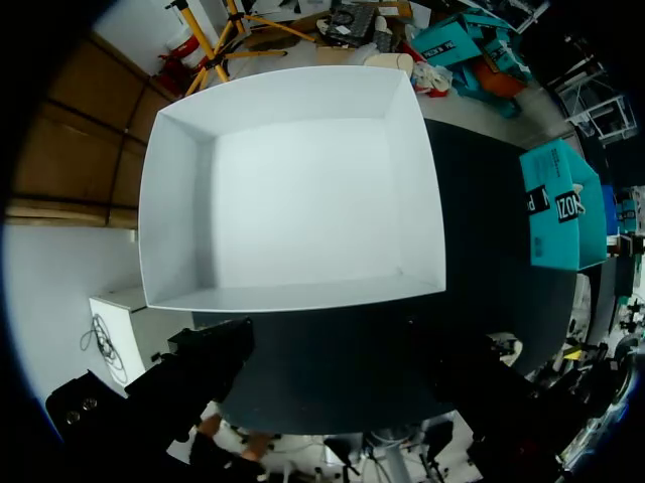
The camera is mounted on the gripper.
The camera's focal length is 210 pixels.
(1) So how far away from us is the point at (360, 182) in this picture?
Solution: 0.344 m
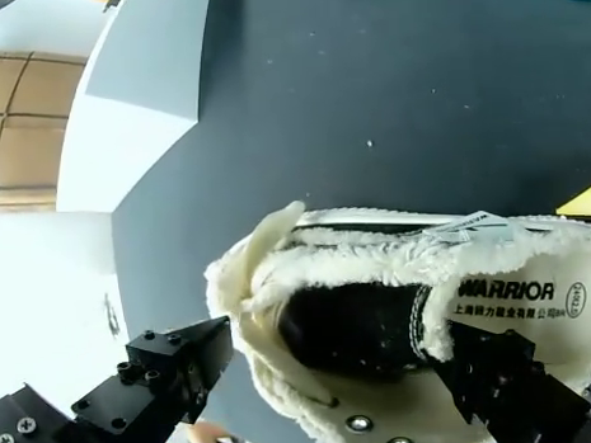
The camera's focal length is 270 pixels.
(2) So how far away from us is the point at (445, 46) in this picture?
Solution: 0.130 m
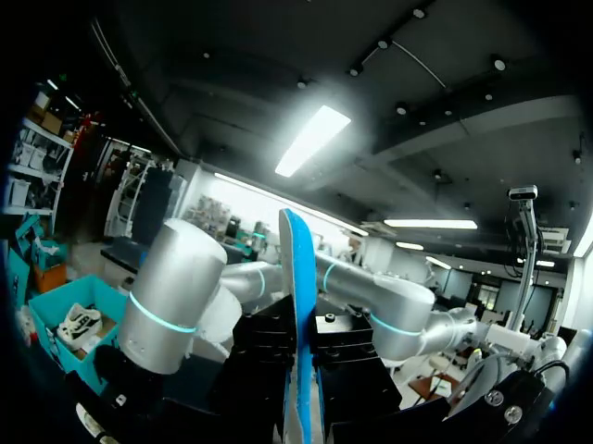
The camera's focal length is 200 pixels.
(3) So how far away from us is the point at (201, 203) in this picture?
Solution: 4.585 m
